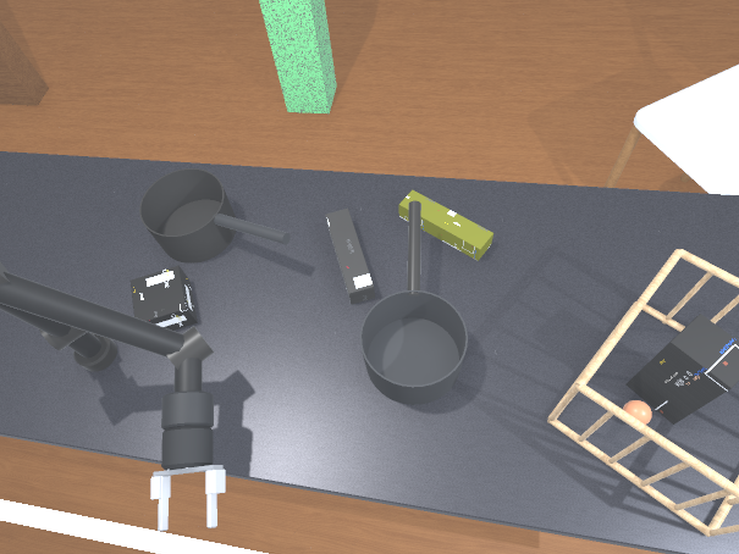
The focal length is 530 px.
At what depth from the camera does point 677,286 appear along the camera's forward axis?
95.9 centimetres

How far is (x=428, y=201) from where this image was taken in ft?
3.433

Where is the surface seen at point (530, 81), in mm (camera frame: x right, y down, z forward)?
(648, -787, 2222)

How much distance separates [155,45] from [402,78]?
1.224m

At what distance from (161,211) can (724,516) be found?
110.7cm

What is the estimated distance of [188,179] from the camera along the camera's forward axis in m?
1.088

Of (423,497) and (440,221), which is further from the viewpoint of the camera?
(440,221)

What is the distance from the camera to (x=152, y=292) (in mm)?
958

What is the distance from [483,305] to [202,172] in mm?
613

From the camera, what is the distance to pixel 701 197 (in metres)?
1.055

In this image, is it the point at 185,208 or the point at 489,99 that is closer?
the point at 185,208

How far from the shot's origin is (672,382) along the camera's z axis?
0.775m

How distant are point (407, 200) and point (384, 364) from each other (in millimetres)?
335

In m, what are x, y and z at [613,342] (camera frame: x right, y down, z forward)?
(0.331, 0.090, 0.730)

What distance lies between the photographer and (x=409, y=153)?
6.788 feet

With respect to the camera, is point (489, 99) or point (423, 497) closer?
point (423, 497)

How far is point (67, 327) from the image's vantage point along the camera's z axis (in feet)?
2.740
